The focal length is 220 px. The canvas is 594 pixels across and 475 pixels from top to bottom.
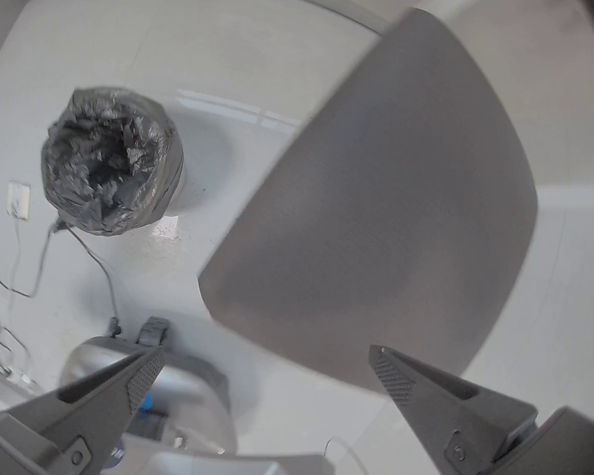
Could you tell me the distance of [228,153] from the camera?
51.5 centimetres

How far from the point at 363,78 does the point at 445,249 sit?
0.153 meters

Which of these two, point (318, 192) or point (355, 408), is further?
point (355, 408)

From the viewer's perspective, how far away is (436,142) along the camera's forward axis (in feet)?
0.513

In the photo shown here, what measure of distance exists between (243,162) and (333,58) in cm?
42.6

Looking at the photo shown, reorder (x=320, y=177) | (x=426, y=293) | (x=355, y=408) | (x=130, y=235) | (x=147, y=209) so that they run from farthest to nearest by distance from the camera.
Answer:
(x=355, y=408), (x=130, y=235), (x=147, y=209), (x=426, y=293), (x=320, y=177)

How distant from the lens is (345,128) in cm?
13.4

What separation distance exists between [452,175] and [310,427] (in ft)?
3.388

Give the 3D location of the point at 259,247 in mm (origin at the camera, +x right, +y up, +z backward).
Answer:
(-22, -6, -129)

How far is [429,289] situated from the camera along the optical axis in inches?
6.88

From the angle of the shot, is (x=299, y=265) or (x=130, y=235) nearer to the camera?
(x=299, y=265)

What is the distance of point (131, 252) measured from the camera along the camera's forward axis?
18.88 inches

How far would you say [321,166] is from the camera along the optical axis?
133 mm

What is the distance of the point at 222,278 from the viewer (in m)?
0.128

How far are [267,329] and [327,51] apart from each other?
2.428ft

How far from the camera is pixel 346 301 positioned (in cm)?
15.0

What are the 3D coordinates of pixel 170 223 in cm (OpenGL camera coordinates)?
(-32.7, 3.8, -50.2)

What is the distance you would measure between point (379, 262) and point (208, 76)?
608 millimetres

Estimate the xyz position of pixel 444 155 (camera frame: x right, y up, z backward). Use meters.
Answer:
(0.126, 0.068, -0.161)

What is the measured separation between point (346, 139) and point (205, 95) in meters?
0.524

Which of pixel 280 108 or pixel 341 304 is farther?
pixel 280 108

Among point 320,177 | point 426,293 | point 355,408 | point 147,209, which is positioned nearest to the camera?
point 320,177

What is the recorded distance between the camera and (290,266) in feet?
0.437
